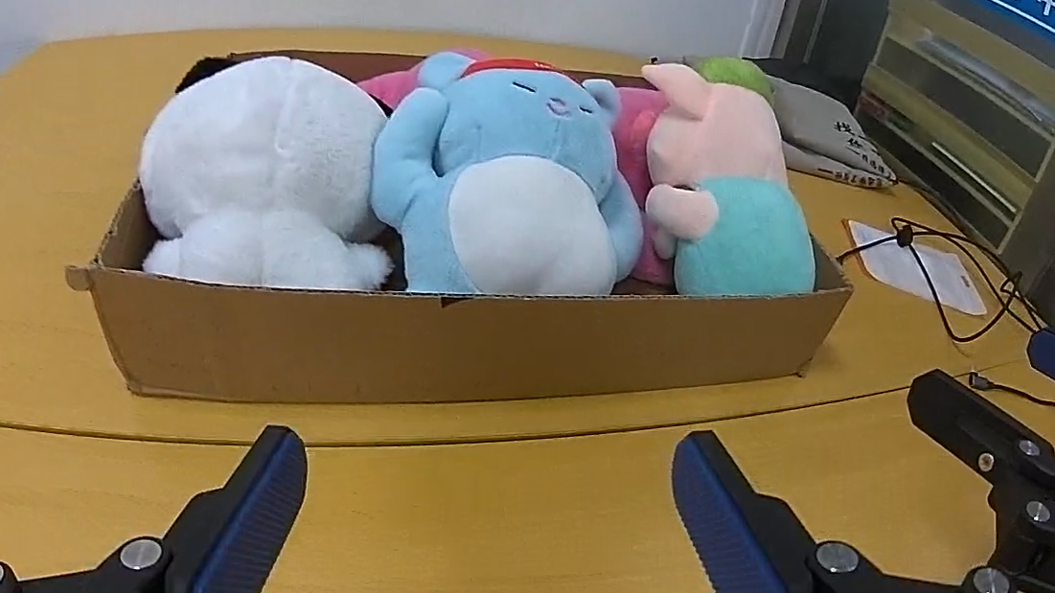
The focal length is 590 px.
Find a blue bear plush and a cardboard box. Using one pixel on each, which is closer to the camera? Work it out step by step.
Blue bear plush: pixel (496, 179), depth ≈ 31.1 cm
Cardboard box: pixel (188, 339), depth ≈ 26.3 cm
Compare the depths: 26.3 < 31.1
Closer to the camera: cardboard box
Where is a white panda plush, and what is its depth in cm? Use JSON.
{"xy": [257, 158], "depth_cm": 28.9}
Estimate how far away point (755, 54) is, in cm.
104.1
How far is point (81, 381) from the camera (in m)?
0.28
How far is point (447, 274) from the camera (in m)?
0.31
